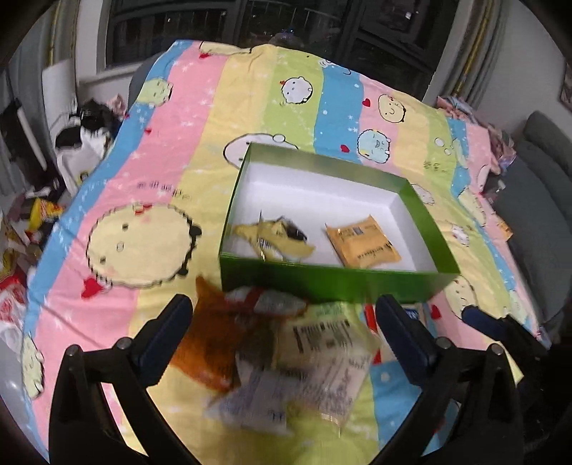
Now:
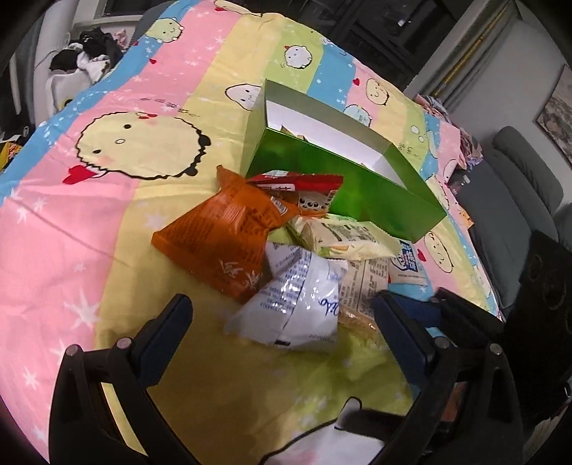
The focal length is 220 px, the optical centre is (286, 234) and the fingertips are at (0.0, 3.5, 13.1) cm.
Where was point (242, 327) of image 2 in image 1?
[216, 417]
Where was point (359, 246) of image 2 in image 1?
[325, 354]
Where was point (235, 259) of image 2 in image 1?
[209, 368]
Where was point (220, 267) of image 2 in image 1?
[201, 371]
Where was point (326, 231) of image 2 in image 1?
[291, 342]
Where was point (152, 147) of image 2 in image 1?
[147, 250]
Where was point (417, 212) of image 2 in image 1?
[430, 280]
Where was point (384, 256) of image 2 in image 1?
[361, 355]
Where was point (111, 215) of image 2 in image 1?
[120, 325]
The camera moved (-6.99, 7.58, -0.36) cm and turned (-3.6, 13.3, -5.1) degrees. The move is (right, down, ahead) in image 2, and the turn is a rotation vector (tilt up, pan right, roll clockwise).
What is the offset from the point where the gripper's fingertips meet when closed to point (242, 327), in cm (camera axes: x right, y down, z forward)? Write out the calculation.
Same point in image 1: (216, 417)
Lens distortion: too large to triangulate
Depth by eye ≈ 11.5 cm
Right of the camera ≈ -2.5 cm
Down from the camera ≈ 5.3 cm
From the fingertips = (right, down, depth) − fingertips = (-2.5, 5.3, 11.5) − (0.0, 3.5, 13.1) = (-2.5, 1.8, -1.6) cm
Between the fingers? maybe
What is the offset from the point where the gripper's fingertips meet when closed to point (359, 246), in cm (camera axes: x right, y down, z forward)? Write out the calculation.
Same point in image 1: (325, 354)
Lens distortion: noticeable, but triangulation still works here
With the camera's turn undone = (325, 354) rotated by (3.6, -13.3, 5.1) degrees = (263, 336)
Disparity in x = 263 − 359 = -96 px
Pixels from centre = 263 − 286 = -23 px
Depth = (focal length × move right − pixels from centre × move ahead) ÷ disparity = (220 × (-6.99) − (-23) × (-0.36)) ÷ (-96) = (-1537.8 − 8.28) ÷ (-96) = -1546.08 ÷ (-96) = 16.1 cm
Right of the camera ≈ 5.6 cm
Down from the camera ≈ 0.9 cm
From the fingertips = (right, down, depth) − fingertips = (5.6, 0.9, 16.1) − (0.0, 3.5, 13.1) = (5.6, -2.6, 3.0) cm
Between the fingers? no
